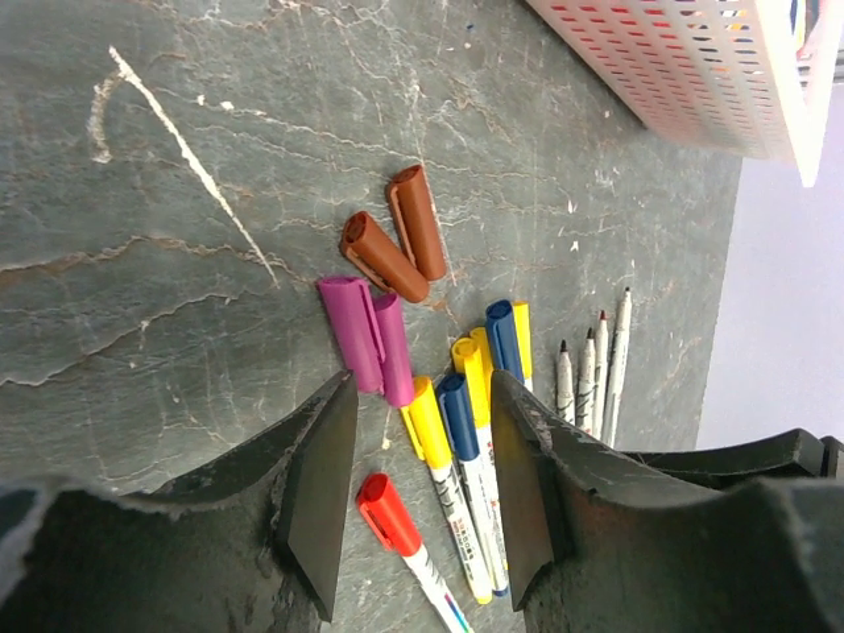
[request] How far sideways must you move the gripper to be aligned with the magenta-capped pen at (347, 297) (m)? Answer in JSON. Use signs: + is left.
[reply] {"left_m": 0.023}
[request] Please report the left/right offset of the blue pen cap at (452, 392) from the gripper. I need it in m. Answer in JSON. Count left as positive.
[reply] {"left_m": -0.012}
[request] Still short of the blue pen cap at (452, 392) after the jaws advance 0.05 meters straight ahead? Answer in JSON.
[reply] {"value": false}
[request] The magenta-capped pen at (347, 297) — how far ahead of the fingertips along the approach axis (m)? Answer in JSON.
[reply] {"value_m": 0.026}
